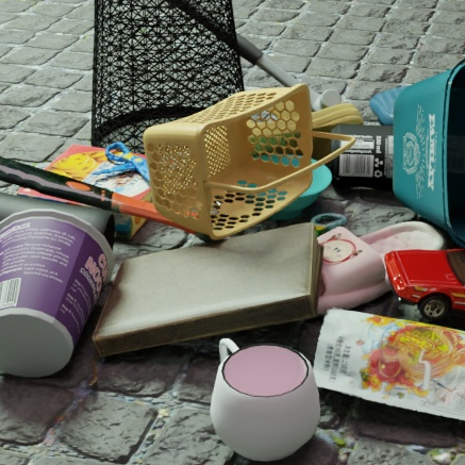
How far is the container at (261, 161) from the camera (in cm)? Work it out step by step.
Edge pixels: (159, 212), (351, 137)
Actual size parallel to the image plane ≈ 21.8 cm
Size in the image = √((351 − 159)² + (212 − 137)²) = 206 px
Focal length ≈ 980 px
Depth = focal length × actual size / size in the image = 980 × 21.8 / 206 = 103.7 cm
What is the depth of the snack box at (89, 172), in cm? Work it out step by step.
Edge pixels: (20, 188), (132, 239)
Actual size parallel to the image plane ≈ 14.7 cm
Size in the image = √((132 − 20)² + (239 − 188)²) = 123 px
Depth = focal length × actual size / size in the image = 980 × 14.7 / 123 = 117.1 cm
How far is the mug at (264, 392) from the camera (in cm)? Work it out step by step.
Edge pixels: (264, 345), (264, 462)
Actual size parallel to the image plane ≈ 9.8 cm
Size in the image = 462 − 345 = 117 px
Depth = focal length × actual size / size in the image = 980 × 9.8 / 117 = 82.1 cm
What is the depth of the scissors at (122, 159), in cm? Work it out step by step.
Edge pixels: (87, 176), (150, 174)
Actual size parallel to the image plane ≈ 7.6 cm
Size in the image = √((150 − 87)² + (176 − 174)²) = 63 px
Depth = focal length × actual size / size in the image = 980 × 7.6 / 63 = 118.2 cm
